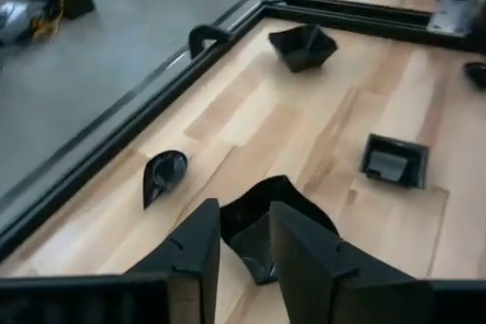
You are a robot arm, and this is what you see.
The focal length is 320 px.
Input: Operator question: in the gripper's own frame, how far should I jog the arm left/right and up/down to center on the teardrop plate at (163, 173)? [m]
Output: left by 0.08 m, then down by 0.08 m
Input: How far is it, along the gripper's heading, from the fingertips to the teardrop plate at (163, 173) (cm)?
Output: 24 cm
